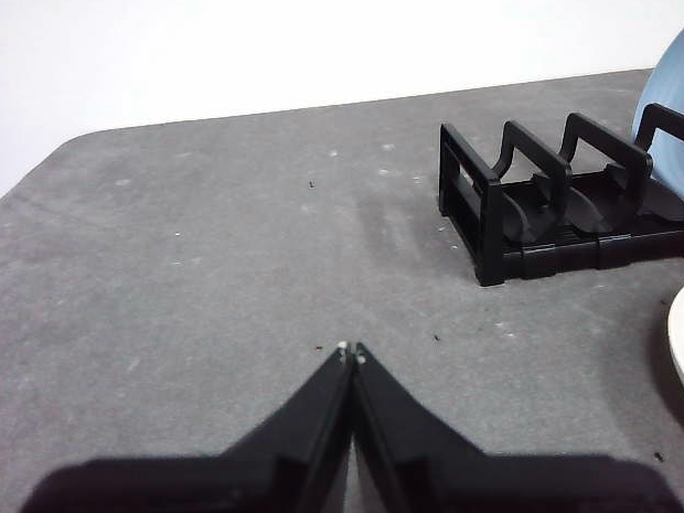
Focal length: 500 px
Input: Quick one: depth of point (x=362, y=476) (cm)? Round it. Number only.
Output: 11
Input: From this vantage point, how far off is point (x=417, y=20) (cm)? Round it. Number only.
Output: 70
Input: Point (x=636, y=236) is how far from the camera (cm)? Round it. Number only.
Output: 34
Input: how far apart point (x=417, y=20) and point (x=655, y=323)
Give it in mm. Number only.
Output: 550
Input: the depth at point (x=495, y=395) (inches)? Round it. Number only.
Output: 10
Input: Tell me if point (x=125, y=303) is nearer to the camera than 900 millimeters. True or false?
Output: True
